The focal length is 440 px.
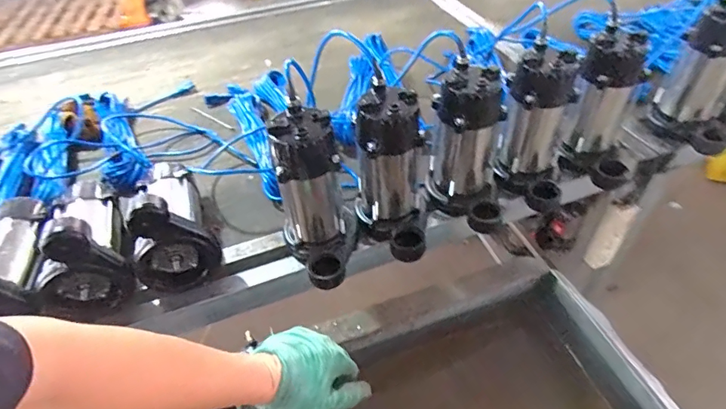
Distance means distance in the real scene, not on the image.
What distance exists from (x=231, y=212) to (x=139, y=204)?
24.7 centimetres

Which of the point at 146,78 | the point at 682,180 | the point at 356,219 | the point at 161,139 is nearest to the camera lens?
the point at 356,219

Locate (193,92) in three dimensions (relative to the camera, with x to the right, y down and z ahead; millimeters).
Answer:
(-443, -293, 1152)

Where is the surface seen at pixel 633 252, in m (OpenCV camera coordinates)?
(1.165, 0.207, 1.895)

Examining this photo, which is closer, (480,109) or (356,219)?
(480,109)

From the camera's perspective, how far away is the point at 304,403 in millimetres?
492

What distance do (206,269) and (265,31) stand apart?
101.1 centimetres

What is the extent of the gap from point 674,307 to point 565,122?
1.287 meters

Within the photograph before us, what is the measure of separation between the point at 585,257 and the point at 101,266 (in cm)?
96.3

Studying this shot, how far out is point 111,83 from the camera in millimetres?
1268

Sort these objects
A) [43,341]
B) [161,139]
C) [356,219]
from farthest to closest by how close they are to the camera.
[161,139] > [356,219] > [43,341]

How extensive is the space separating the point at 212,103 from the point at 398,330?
2.471ft

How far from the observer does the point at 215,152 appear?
920mm

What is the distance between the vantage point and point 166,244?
25.15 inches

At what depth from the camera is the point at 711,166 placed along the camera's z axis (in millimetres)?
1906

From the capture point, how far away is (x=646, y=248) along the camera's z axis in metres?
1.855

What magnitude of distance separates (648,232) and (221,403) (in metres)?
2.005

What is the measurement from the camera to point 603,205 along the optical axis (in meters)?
0.934

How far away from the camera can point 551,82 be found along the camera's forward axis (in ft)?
2.197

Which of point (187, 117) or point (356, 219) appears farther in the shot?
point (187, 117)

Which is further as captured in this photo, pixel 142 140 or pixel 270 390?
pixel 142 140

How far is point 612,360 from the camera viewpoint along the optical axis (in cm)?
57.4

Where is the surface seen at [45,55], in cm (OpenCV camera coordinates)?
(-100.8, -47.0, 139.6)
